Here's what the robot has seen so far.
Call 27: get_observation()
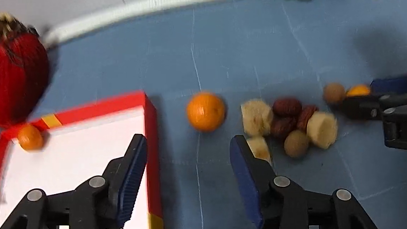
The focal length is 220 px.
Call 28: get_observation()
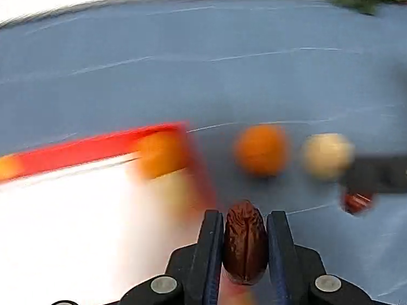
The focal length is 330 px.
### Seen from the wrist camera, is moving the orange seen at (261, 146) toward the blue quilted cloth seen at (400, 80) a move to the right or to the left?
Right

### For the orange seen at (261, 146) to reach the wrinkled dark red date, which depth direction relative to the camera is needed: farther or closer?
Closer

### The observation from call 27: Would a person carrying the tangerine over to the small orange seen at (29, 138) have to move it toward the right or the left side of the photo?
Left

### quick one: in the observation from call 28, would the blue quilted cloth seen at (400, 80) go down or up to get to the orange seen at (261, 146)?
Down

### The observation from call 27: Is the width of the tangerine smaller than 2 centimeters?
Nope

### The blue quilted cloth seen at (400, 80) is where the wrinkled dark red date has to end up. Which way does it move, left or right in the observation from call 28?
Right

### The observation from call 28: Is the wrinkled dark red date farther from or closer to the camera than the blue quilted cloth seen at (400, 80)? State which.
Closer

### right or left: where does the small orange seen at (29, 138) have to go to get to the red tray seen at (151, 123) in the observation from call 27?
Right

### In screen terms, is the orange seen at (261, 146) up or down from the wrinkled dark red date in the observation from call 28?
Up

